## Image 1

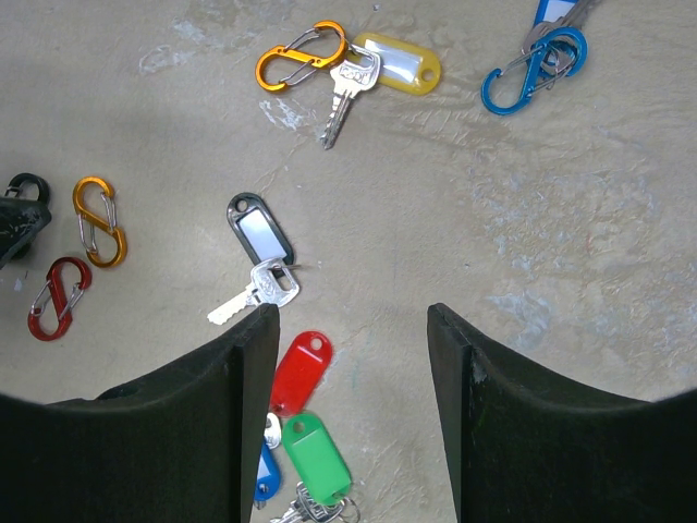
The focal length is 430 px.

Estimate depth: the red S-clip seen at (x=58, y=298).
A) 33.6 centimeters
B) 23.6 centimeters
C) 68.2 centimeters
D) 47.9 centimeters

B)

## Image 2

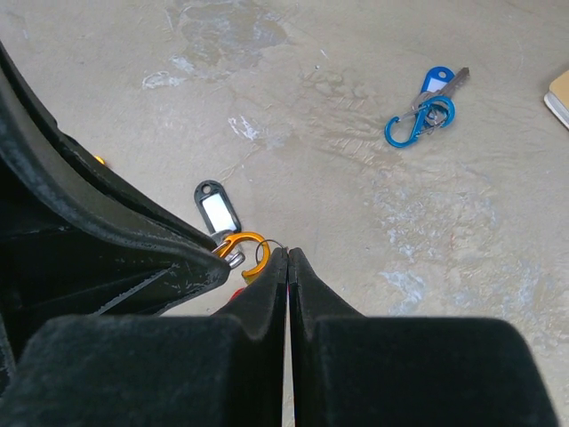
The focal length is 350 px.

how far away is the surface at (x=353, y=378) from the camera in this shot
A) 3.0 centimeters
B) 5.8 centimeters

A)

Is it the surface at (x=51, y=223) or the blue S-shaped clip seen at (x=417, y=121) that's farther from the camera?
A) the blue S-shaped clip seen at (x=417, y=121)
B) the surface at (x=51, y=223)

A)

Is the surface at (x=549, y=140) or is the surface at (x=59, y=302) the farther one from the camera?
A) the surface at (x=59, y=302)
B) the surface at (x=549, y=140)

B)

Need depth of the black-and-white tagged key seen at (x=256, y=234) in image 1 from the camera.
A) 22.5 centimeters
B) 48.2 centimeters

A)

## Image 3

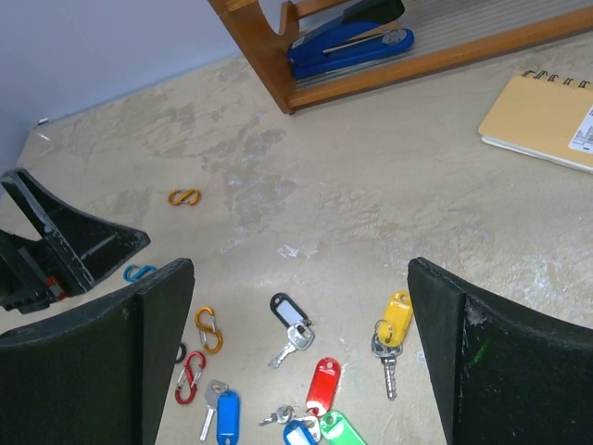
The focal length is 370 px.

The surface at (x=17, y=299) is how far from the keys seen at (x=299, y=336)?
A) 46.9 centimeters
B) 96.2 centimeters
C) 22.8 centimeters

C)

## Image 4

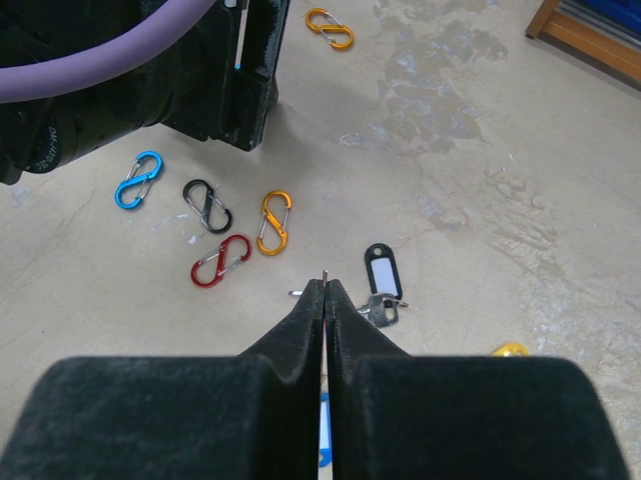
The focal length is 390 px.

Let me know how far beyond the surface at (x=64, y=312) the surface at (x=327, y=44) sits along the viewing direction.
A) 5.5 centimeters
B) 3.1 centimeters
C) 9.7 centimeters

A)

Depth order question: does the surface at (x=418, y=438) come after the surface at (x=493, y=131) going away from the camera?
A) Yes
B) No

B)

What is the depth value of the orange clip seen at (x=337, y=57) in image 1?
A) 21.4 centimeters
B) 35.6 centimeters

A)

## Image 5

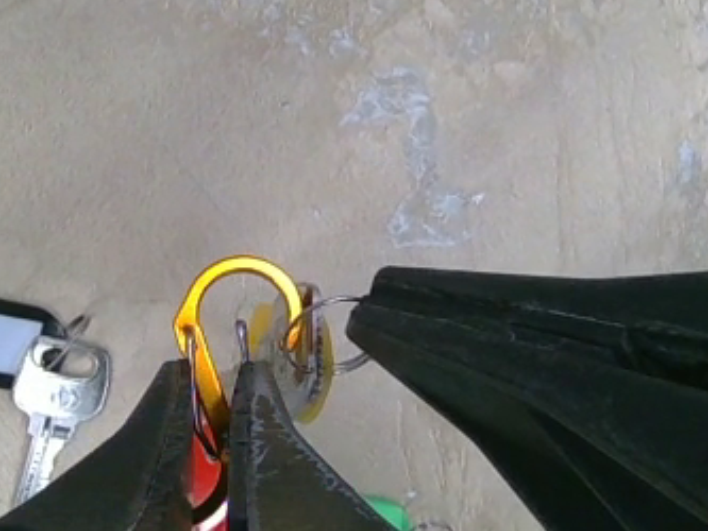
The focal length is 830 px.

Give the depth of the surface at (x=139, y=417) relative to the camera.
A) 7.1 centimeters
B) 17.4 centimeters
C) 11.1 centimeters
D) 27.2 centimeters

C)

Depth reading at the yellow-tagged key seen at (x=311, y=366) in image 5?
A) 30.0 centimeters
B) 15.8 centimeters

B)

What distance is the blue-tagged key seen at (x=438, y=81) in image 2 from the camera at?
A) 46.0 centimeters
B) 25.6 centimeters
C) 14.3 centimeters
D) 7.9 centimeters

B)

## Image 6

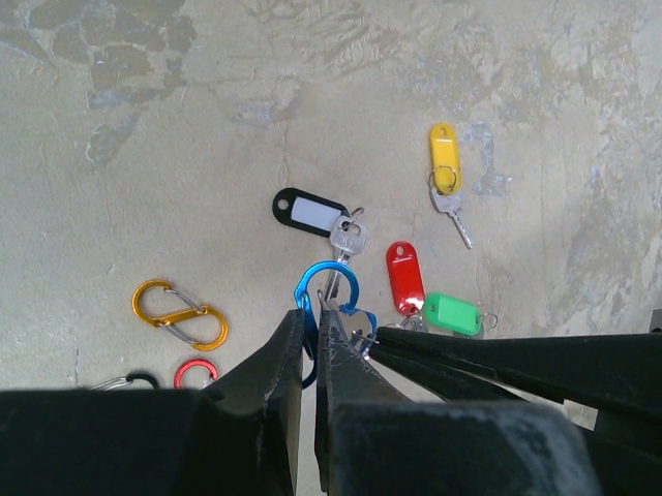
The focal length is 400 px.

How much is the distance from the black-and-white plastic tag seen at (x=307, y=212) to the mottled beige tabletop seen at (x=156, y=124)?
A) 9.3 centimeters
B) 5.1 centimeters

A)

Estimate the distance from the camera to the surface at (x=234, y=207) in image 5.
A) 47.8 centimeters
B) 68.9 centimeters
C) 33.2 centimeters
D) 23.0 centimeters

D)

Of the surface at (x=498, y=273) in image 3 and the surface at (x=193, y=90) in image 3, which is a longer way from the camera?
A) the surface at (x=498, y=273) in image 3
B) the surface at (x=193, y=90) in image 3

B)

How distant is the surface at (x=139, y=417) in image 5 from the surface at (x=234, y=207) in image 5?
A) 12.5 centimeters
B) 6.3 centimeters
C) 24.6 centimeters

A)

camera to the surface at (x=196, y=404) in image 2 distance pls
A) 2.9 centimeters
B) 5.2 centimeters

A)

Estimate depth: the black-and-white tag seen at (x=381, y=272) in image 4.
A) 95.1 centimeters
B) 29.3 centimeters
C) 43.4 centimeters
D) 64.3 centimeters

B)

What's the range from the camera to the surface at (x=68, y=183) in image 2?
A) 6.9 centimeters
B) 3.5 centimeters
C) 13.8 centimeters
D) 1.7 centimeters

A)

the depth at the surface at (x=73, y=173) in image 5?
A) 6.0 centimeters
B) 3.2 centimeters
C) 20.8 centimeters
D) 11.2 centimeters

C)

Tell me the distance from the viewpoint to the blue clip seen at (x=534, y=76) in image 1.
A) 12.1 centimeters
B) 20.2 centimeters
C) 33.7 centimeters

B)

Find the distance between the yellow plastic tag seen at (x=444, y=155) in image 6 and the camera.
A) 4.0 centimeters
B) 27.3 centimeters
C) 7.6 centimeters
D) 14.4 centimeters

B)

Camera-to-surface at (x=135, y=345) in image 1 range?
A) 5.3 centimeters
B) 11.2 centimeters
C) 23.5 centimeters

C)

